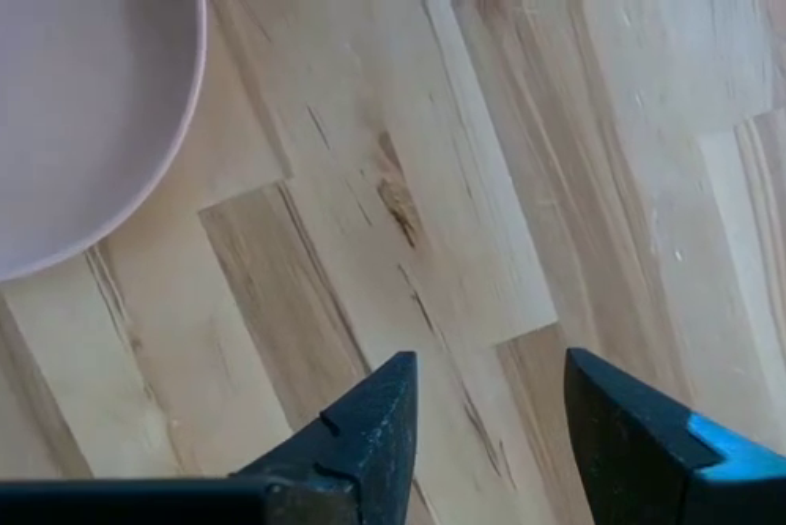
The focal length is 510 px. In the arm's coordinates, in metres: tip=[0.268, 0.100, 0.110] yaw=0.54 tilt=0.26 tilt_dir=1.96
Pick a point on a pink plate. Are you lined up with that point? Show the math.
Pink plate: pixel (66, 81)
Where the gripper would land: (457, 298)
Error right in the image ≈ -0.160 m
Error up in the image ≈ 0.090 m
Image right, in the arm's axes = (cos(yaw), sin(yaw)) = (cos(0.54), sin(0.54)) = (0.858, 0.514)
Image up, in the arm's axes = (-sin(yaw), cos(yaw)) = (-0.514, 0.858)
Move = error right × image right + error up × image up = -0.160 × (0.858, 0.514) + 0.090 × (-0.514, 0.858) = (-0.184, -0.005) m
New position = tip + move = (0.268, 0.100) + (-0.184, -0.005) = (0.084, 0.095) m
Length of the move = √((-0.184)² + (-0.005)²) = 0.184 m
Lined up (within 0.02 m)? 0.184 ≥ 0.02, so no
